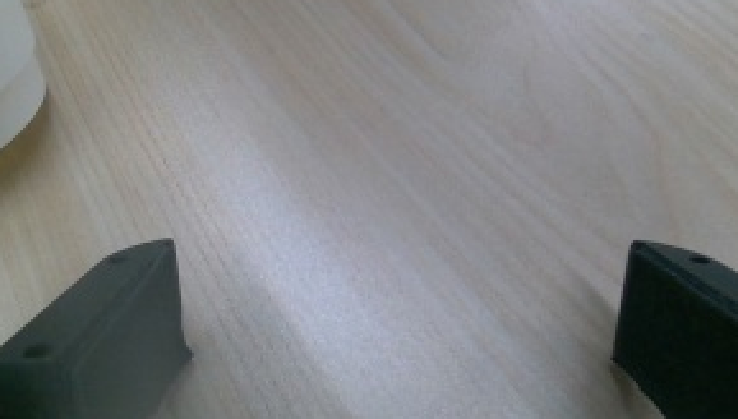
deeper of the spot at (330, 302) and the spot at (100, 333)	spot at (330, 302)
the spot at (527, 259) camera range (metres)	0.113
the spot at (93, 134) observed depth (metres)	0.127
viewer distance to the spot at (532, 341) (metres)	0.104
